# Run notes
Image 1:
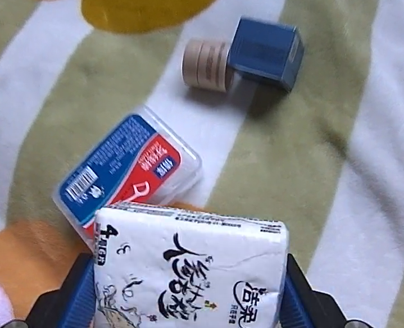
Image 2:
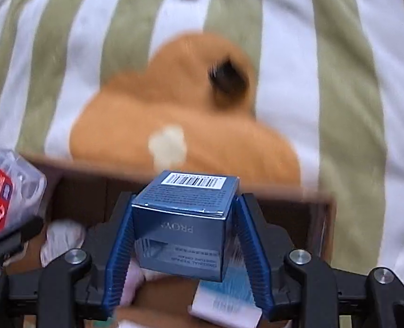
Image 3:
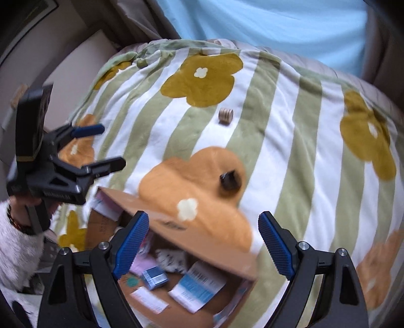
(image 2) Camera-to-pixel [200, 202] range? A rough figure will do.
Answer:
About 11cm.
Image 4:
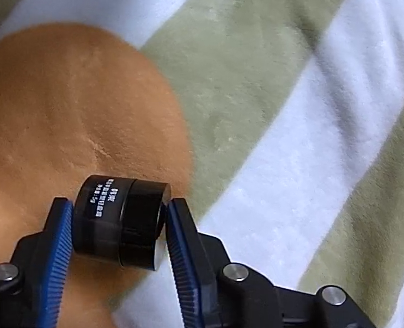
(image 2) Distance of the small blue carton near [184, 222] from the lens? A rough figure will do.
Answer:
About 11cm.
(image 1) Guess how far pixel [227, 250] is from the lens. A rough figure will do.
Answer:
About 9cm.
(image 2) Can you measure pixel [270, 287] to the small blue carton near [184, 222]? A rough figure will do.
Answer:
About 4cm.
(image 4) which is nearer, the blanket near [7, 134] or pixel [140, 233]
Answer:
Pixel [140, 233].
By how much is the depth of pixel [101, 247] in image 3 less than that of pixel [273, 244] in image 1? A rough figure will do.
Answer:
3cm.
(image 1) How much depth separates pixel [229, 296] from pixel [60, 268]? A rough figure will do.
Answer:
About 9cm.
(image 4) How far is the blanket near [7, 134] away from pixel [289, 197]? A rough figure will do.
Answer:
About 14cm.
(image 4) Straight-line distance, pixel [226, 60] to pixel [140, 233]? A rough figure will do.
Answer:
About 9cm.
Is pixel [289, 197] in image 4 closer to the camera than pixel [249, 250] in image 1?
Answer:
No.
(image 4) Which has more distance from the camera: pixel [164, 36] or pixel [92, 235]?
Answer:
Pixel [164, 36].
